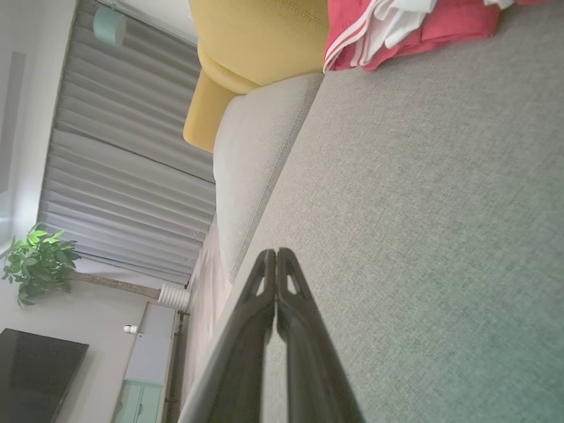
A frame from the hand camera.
The depth of pixel (405, 94) is 21.5 cm.
The depth of pixel (314, 124) is 37.3 cm.
The depth of pixel (171, 271) is 411.0 cm.
The depth of pixel (149, 249) is 393.2 cm.
